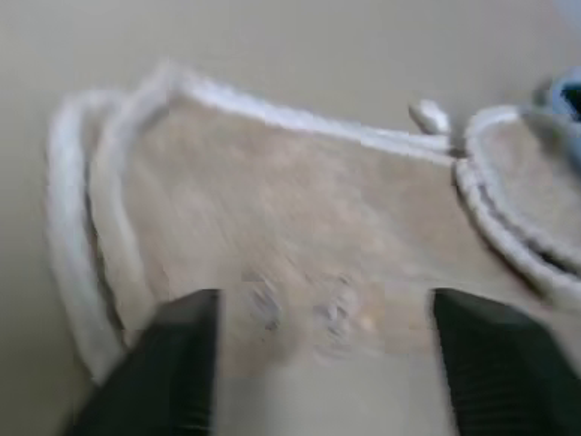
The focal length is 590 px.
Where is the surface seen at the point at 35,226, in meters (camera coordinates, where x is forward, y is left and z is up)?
(0.140, 0.062, -0.002)

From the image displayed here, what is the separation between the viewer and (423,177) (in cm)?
26.5

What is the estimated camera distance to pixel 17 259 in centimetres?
13.3

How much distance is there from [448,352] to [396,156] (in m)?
0.171

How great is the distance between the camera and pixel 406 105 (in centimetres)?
31.4

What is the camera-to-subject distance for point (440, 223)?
0.255 metres

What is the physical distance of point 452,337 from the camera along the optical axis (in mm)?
94

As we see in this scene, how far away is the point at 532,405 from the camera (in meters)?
0.069

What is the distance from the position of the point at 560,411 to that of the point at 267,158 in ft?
0.478

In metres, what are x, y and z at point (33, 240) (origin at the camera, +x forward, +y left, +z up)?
(0.138, 0.061, -0.005)

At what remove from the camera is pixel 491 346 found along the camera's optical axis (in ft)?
0.263

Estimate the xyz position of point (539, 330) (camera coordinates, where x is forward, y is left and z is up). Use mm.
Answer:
(80, -34, -15)

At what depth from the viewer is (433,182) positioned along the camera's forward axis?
26.9 centimetres

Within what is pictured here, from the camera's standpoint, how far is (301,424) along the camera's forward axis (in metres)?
0.149
